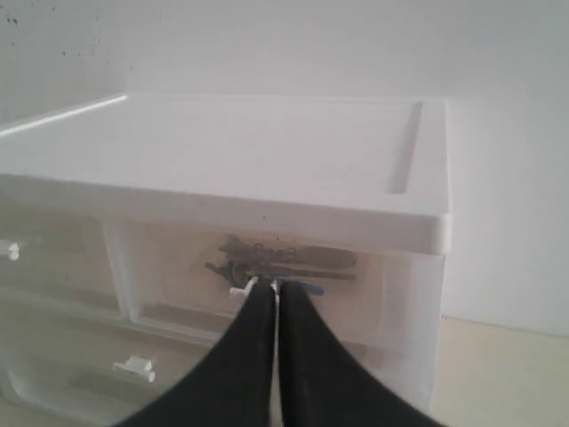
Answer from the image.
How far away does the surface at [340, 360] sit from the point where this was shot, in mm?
Roughly 79 mm.
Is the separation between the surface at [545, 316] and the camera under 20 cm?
nope
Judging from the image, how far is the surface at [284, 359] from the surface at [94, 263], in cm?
Looks like 22.1 cm.
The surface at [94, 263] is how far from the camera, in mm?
Around 276 mm.
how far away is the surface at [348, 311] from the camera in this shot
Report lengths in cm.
Depth: 24.5 cm.
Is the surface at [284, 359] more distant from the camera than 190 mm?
nope
